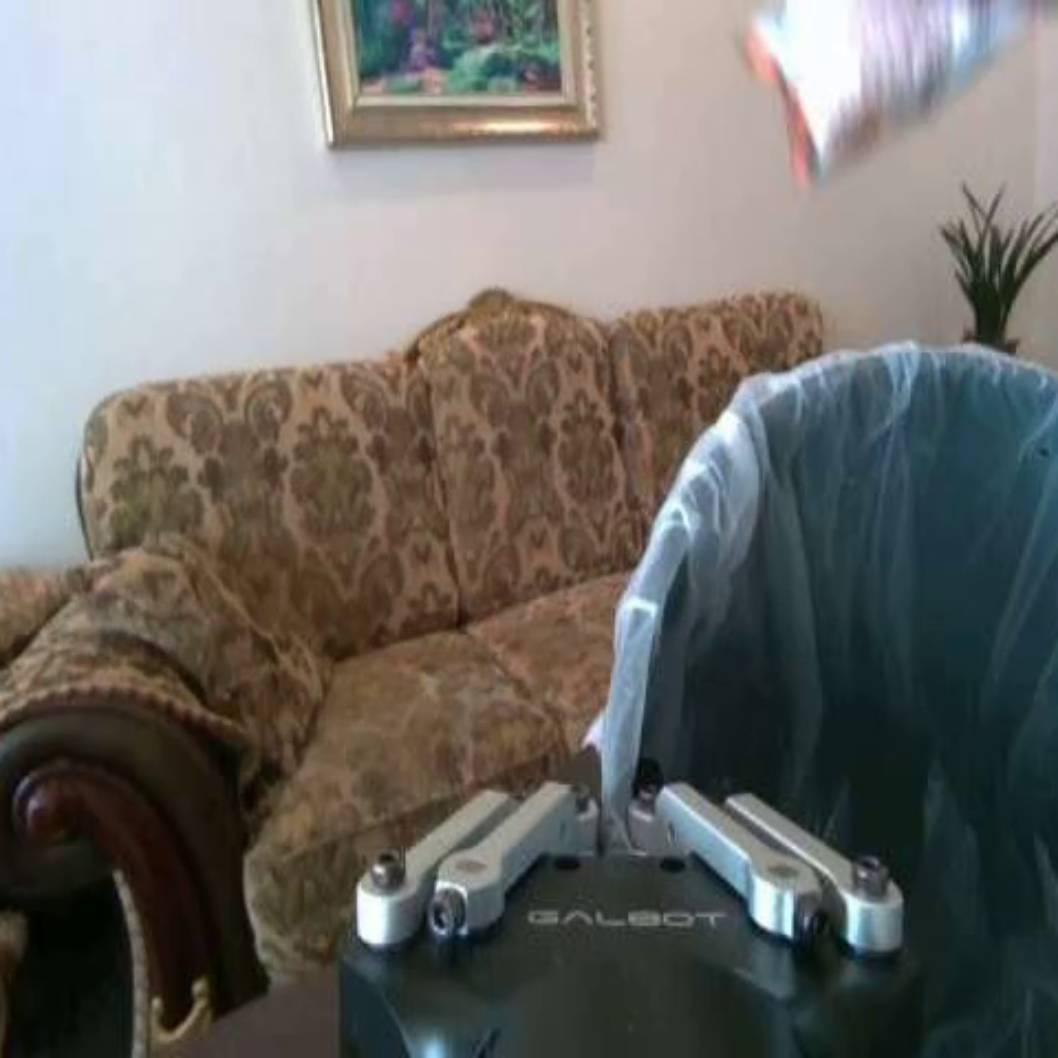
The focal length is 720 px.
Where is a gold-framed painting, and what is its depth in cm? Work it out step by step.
Location: (417, 71)
Edge pixels: (320, 73), (595, 65)
Size in the image = sqrt((595 - 320)^2 + (73 - 65)^2) = 275 px
True size: about 78.5 cm
Distance = focal length * true size / size in the image = 720 * 78.5 / 275 = 205.5 cm
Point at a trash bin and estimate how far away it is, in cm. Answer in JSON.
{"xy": [942, 607], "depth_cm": 28.0}
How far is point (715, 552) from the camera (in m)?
0.243
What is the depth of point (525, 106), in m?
2.053
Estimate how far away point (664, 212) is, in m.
2.277
